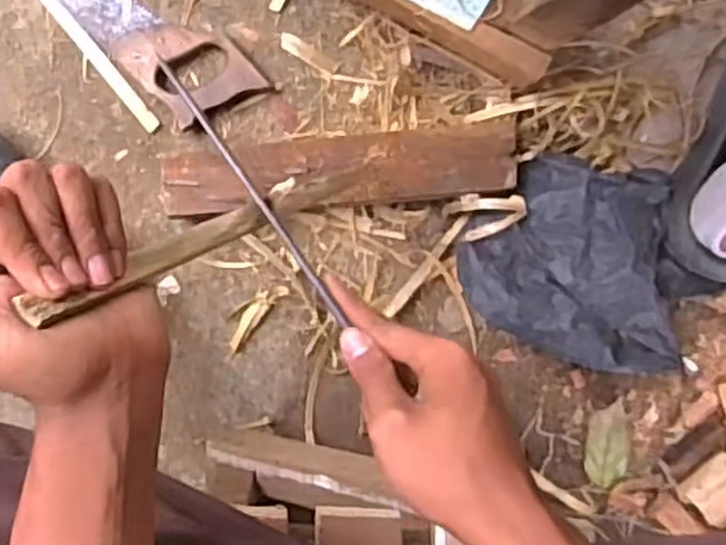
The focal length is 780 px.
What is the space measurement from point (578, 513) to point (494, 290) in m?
0.223

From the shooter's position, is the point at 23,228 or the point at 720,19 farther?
the point at 720,19

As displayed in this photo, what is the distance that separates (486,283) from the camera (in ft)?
2.478

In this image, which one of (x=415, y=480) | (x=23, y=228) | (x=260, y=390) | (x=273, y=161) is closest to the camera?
(x=23, y=228)

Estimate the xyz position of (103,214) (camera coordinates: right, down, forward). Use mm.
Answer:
(-110, -24, 319)

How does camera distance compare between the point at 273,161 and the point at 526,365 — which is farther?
the point at 526,365

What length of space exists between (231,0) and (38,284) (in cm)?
55.0

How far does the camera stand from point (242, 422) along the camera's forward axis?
79.8cm

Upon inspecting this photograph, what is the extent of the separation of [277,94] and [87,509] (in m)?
0.537

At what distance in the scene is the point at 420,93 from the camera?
76.6cm

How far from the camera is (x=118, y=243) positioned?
12.66 inches

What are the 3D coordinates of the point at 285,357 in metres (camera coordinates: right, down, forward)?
(-0.080, 0.085, 0.796)

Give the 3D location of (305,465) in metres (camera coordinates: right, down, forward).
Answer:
(-0.053, 0.166, 0.697)

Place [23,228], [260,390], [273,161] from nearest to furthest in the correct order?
[23,228] → [273,161] → [260,390]

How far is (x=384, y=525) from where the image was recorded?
56.1 centimetres

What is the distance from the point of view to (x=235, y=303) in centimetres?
79.1

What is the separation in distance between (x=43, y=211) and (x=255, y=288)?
19.51 inches

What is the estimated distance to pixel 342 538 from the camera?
55.3 centimetres

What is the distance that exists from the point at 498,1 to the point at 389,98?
0.146 meters

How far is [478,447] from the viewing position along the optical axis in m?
0.405

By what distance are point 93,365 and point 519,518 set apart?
8.51 inches

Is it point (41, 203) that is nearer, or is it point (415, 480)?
point (41, 203)

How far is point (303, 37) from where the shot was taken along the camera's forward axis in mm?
759
